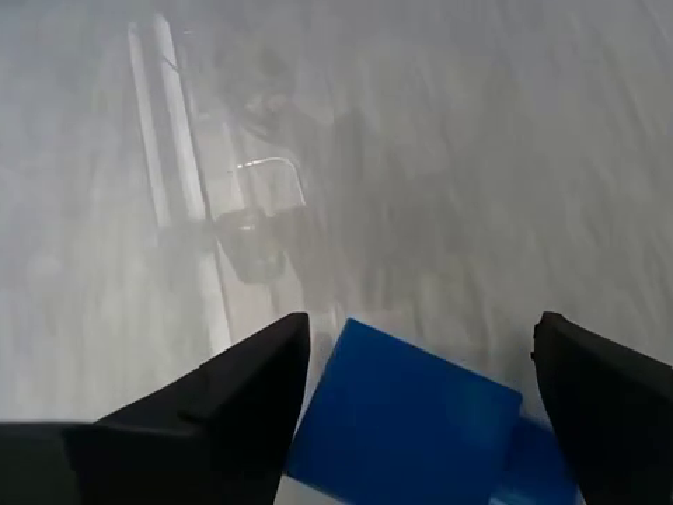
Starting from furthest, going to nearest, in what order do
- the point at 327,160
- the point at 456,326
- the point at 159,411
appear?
1. the point at 327,160
2. the point at 456,326
3. the point at 159,411

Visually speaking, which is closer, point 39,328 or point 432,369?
point 432,369

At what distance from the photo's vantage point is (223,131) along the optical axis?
0.498ft

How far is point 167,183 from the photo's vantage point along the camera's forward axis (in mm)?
149

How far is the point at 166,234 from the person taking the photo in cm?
14.3

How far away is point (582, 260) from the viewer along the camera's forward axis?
12.2 centimetres

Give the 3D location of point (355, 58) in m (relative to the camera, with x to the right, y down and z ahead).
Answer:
(0.007, -0.066, 0.153)

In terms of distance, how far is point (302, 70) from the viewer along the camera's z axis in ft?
0.508

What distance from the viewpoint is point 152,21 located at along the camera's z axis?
0.557 ft

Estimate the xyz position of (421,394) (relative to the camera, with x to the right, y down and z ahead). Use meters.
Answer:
(0.017, 0.028, 0.089)

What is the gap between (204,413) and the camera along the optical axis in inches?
2.48

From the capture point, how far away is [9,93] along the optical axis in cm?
16.8

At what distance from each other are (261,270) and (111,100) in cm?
8.2

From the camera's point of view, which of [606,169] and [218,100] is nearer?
[606,169]

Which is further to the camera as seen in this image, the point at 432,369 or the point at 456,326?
the point at 456,326

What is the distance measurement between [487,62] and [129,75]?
122mm

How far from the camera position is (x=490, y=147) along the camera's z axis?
13.7 cm

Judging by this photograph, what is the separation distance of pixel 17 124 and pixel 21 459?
16.1 cm

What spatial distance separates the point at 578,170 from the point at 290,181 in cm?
8.8

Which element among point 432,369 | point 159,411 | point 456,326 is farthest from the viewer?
point 456,326

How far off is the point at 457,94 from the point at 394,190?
39mm

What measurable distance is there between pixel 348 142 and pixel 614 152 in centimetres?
8.2

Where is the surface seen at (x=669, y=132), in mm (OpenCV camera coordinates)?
(103, -37, 130)
